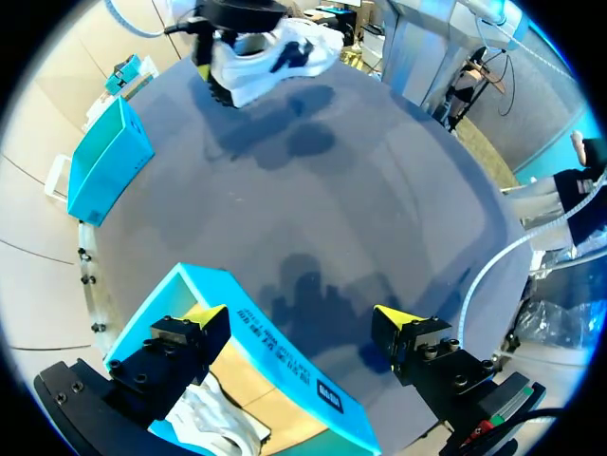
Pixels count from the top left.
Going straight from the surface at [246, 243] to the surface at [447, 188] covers 0.441 metres.
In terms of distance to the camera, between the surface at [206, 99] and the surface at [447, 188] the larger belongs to the surface at [206, 99].
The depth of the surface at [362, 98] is 0.428 metres.
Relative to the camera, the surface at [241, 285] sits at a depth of 0.328 metres.
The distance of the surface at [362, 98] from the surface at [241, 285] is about 0.529 metres.
